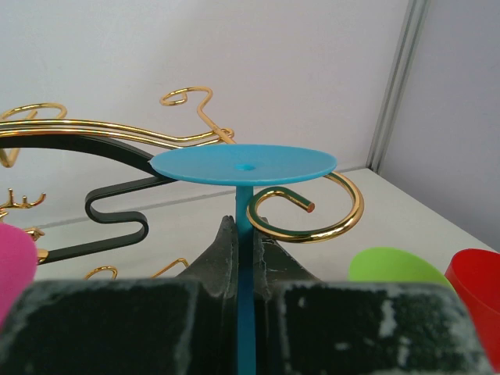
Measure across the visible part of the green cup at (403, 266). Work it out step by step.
Physical size: about 7.3 cm
Edges: (351, 262), (437, 269)
Size in the image = sqrt((437 - 351)^2 + (269 - 262)^2) = 86 px
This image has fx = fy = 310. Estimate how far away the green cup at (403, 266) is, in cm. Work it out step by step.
Depth = focal length * physical size / size in the image = 310 * 7.3 / 86 = 26.3 cm
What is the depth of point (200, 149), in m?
0.154
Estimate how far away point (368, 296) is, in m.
0.033
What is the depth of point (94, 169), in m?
0.549
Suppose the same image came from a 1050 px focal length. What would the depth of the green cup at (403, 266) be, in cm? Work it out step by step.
Depth = focal length * physical size / size in the image = 1050 * 7.3 / 86 = 89.1 cm
